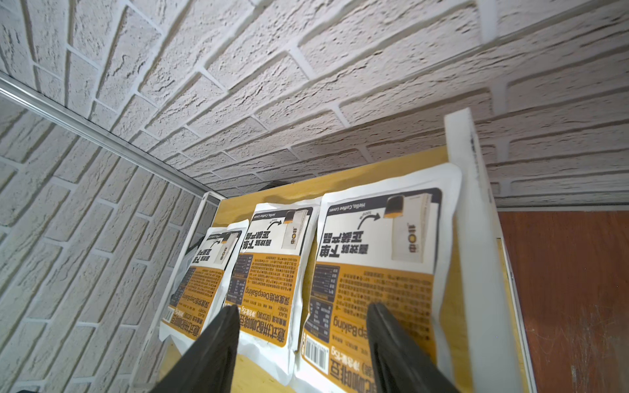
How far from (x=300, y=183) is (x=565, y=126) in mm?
298

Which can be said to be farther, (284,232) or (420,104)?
(420,104)

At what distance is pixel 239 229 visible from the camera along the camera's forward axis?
0.783ft

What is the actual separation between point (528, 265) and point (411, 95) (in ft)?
1.007

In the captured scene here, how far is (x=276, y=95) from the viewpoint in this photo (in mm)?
316

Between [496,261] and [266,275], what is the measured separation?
0.465 feet

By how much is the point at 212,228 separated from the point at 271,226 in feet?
0.422

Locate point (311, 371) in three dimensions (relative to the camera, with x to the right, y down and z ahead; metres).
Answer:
(0.004, 0.094, 0.124)

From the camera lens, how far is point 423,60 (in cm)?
22.1

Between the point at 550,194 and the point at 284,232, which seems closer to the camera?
the point at 284,232

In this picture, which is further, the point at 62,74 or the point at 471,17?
the point at 62,74

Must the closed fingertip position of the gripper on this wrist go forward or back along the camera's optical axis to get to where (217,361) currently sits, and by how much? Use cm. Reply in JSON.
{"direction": "back", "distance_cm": 2.2}

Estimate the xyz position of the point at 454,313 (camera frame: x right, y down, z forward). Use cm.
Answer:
(6.1, 4.6, 8.9)

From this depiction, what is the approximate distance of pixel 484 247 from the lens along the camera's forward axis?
0.088m

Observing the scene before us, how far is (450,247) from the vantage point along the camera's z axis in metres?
0.096

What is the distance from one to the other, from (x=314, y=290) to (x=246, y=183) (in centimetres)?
55.9

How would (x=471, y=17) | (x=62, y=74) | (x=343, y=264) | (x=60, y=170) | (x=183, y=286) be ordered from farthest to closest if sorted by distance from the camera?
(x=60, y=170), (x=62, y=74), (x=183, y=286), (x=471, y=17), (x=343, y=264)

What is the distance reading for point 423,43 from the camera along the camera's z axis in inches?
8.16

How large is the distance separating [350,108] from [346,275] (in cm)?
23.4

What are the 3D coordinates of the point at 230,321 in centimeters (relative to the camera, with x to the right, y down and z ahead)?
(-2.9, 4.7, 8.6)

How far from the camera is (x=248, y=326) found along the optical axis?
166 mm

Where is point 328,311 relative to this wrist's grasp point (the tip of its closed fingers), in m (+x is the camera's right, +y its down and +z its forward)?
(0.013, 0.013, 0.031)

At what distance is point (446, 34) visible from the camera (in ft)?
0.640

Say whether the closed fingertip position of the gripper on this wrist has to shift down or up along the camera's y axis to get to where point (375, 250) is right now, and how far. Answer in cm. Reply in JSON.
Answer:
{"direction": "up", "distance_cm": 2.1}

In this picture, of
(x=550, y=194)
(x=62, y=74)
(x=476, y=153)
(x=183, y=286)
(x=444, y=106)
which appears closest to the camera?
(x=476, y=153)

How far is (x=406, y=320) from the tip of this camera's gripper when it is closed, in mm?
44

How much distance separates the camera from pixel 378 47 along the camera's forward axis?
0.729 feet
